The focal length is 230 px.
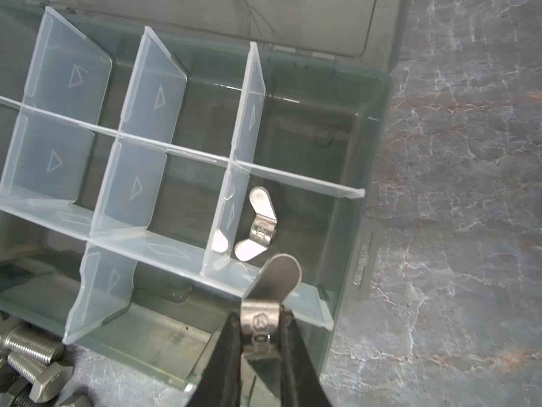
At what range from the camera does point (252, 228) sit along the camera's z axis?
0.165 m

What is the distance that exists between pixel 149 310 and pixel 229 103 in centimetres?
17.1

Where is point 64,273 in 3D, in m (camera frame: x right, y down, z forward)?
(-0.183, 0.058, 0.193)

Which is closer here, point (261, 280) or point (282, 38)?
point (261, 280)

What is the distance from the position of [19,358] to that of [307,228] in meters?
0.257

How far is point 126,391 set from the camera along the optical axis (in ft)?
0.614

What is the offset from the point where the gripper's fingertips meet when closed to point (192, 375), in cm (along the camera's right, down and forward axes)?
(-4.2, 4.9, 4.2)

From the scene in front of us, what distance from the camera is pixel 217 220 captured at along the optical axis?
12.7cm

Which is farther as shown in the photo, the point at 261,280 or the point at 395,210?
the point at 395,210

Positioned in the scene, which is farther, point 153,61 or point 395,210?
point 395,210

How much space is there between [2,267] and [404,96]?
339mm

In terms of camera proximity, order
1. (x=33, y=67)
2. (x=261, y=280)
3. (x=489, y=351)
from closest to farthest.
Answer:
1. (x=261, y=280)
2. (x=33, y=67)
3. (x=489, y=351)

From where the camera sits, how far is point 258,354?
0.086 metres

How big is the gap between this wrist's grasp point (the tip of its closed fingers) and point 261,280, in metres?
0.019

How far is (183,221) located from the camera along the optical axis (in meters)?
0.184

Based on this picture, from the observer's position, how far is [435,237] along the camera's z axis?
0.560 feet

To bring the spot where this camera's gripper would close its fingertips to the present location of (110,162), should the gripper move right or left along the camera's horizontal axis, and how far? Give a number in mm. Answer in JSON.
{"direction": "left", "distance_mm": 96}

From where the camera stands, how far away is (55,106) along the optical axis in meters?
0.159

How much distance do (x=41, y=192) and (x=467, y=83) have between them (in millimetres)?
327

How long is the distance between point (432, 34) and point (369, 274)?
0.172m

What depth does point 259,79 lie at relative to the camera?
5.92 inches

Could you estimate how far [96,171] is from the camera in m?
0.193

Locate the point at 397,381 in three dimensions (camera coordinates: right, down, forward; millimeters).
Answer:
(88, 116, 170)

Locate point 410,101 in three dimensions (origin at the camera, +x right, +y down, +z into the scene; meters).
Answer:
(0.103, -0.070, 0.175)

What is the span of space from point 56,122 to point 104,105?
43mm

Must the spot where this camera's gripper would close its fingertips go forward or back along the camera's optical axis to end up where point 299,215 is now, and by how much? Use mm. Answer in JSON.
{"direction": "forward", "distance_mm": 79}

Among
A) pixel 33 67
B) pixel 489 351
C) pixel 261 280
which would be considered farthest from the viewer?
pixel 489 351
